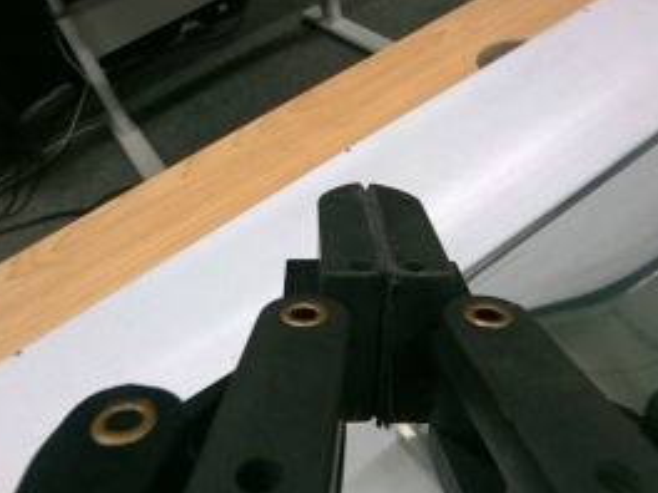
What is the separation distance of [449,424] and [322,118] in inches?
12.34

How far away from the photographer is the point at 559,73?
32.5cm

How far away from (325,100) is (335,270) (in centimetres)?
31.8

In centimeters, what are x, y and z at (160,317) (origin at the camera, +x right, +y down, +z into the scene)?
(-8.0, 3.4, 25.7)

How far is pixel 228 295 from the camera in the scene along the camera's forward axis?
0.847 feet

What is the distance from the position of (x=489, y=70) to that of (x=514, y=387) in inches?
12.33

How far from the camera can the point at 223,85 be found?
1.703 metres

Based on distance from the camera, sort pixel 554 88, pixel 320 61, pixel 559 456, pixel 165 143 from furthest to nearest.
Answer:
pixel 320 61 → pixel 165 143 → pixel 554 88 → pixel 559 456

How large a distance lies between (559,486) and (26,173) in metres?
1.801

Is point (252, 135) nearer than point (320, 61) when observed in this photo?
Yes

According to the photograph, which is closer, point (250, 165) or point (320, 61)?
point (250, 165)

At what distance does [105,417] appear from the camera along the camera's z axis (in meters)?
0.062

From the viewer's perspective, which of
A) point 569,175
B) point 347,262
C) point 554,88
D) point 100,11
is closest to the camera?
point 347,262

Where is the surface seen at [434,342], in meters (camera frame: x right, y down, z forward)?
(0.016, 0.015, 0.084)

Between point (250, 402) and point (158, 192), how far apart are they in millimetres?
312

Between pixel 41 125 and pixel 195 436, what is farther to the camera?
pixel 41 125

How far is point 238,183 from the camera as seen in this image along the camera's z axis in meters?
0.343

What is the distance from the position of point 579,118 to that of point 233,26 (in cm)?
188.1

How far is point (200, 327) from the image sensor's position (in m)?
0.248

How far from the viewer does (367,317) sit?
8.8 cm

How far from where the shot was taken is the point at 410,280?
85 mm

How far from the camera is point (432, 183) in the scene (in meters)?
0.282

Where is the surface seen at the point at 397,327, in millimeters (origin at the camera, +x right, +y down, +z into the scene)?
(11, 13, 87)
